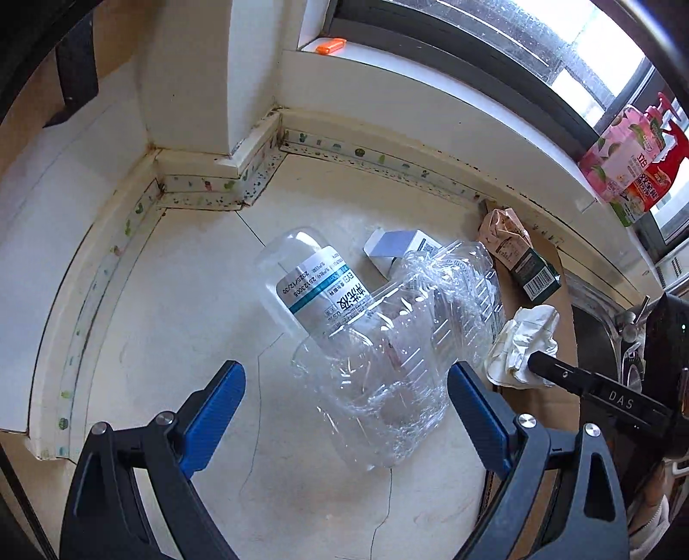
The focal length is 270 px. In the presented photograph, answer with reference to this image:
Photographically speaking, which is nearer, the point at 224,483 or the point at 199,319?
the point at 224,483

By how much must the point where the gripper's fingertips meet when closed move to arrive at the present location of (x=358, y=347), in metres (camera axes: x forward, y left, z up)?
(-0.012, -0.007, 0.010)

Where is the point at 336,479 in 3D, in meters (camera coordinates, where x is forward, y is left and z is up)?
(0.144, 0.004, -0.123)

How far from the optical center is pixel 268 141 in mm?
228

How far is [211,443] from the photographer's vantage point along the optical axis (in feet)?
0.243

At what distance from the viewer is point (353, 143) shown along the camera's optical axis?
0.850ft

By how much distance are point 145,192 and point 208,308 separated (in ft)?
0.428

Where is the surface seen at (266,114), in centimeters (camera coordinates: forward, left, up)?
(22.0, 7.8, 18.3)

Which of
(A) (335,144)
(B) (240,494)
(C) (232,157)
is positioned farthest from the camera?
(A) (335,144)

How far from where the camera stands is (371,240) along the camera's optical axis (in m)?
0.224

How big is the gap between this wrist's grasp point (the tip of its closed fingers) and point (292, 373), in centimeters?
5.4

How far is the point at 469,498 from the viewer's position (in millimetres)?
149

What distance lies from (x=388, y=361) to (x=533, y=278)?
0.659ft

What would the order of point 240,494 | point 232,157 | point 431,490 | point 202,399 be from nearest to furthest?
point 202,399 → point 240,494 → point 431,490 → point 232,157

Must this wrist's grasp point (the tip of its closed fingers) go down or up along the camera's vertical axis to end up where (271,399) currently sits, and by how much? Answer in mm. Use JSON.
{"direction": "down", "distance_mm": 34}

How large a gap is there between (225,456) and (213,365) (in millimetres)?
62

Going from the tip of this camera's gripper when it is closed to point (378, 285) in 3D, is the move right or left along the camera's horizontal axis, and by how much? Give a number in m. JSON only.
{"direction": "right", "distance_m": 0.029}

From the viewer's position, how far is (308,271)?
13.0 cm

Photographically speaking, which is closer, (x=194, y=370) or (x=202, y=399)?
(x=202, y=399)

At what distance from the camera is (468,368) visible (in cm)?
9.9

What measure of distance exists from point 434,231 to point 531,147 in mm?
171

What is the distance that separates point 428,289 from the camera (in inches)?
5.51

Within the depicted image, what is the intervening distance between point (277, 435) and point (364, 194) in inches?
8.87

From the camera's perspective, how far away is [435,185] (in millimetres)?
288

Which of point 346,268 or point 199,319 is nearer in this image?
point 346,268

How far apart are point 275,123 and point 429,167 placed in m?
0.178

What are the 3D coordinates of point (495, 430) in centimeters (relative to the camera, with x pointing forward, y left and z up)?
(6.5, -4.8, -4.4)
